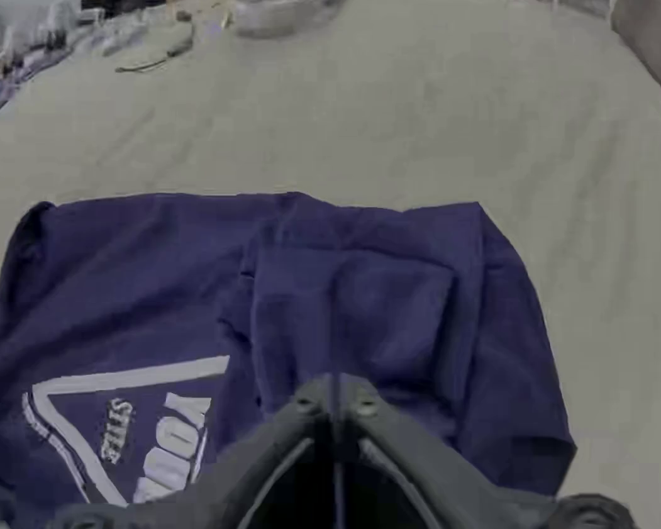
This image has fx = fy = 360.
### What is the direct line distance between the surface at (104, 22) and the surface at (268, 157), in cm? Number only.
114.2

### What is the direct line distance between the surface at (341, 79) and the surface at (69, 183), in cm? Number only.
42.4

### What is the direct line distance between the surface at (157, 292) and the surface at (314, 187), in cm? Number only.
18.2

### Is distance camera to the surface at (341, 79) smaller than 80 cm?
Yes

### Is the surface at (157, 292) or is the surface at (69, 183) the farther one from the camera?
surface at (69, 183)

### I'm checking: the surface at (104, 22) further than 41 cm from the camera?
Yes

